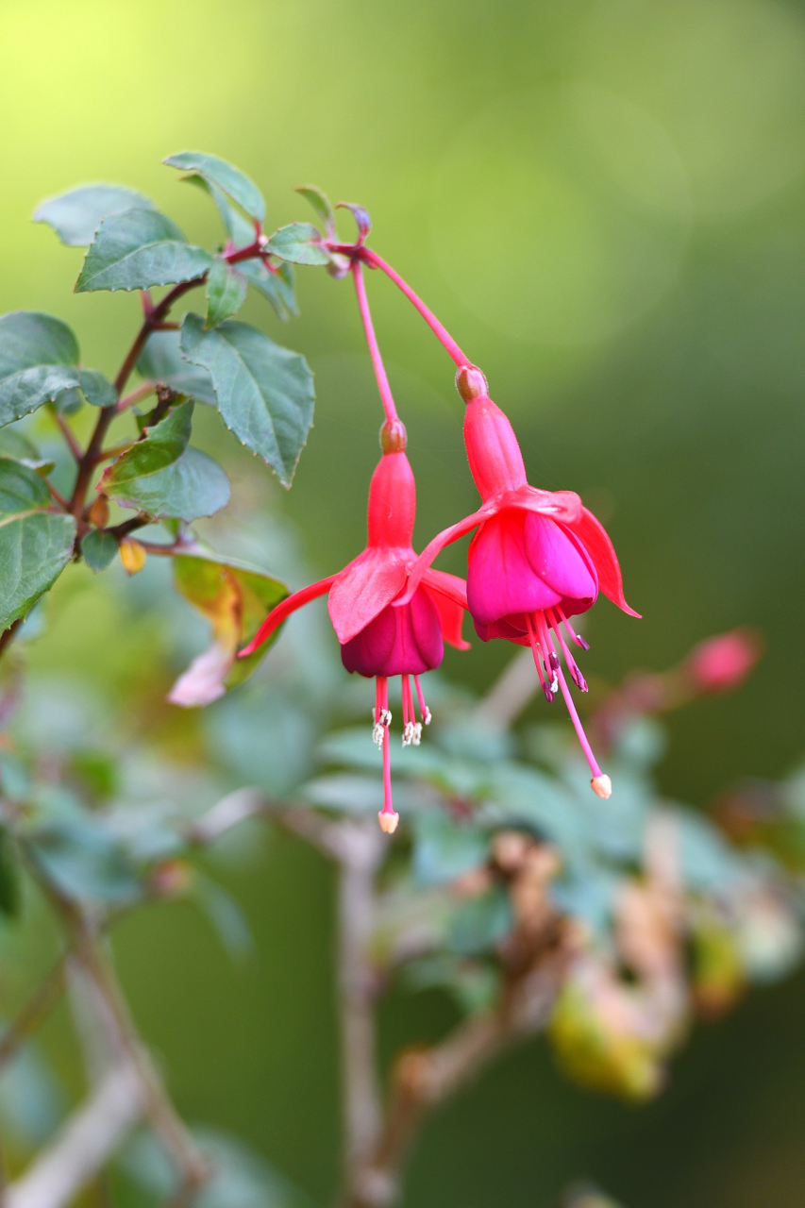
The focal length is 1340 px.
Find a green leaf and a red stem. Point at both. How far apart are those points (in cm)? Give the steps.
Green leaf: at (255, 389), depth ~ 18.4 cm
Red stem: at (373, 343), depth ~ 18.2 cm
Offset across the image ~ 1.7 cm
Depth offset = 18.4 - 18.2 = 0.2 cm
Straight-line distance = sqrt(offset across the image**2 + depth offset**2) = sqrt(1.7**2 + 0.2**2) = 1.7 cm
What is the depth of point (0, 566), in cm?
17.5
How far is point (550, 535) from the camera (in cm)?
18.0
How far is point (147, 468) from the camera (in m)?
0.18
